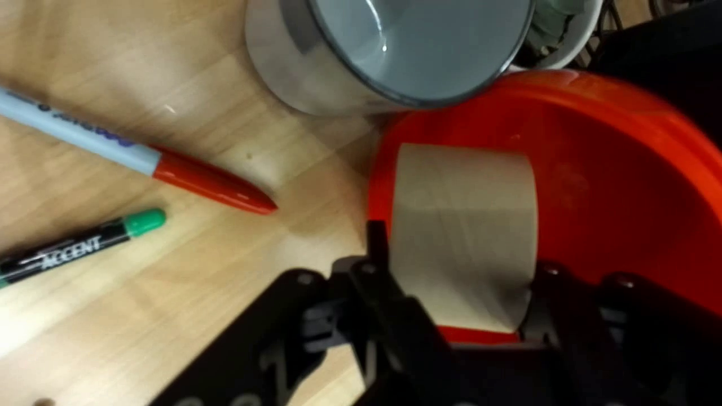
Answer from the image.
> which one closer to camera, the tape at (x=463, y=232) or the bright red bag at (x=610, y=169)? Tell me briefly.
The tape is nearer.
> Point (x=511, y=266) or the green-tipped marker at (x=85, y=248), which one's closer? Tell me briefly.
Point (x=511, y=266) is closer.
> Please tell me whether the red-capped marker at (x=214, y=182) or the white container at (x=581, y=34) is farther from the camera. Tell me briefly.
The white container is further.
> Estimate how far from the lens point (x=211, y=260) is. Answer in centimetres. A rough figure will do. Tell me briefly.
Maybe 19 cm.
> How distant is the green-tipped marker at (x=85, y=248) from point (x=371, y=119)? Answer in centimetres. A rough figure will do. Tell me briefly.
My estimate is 14 cm.
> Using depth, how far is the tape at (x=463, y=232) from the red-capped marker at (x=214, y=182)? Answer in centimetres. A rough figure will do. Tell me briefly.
Estimated: 11 cm.
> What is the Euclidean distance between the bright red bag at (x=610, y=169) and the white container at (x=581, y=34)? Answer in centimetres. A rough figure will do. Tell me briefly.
7 cm or so.
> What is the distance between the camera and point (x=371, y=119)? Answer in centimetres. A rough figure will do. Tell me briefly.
Approximately 21 cm.
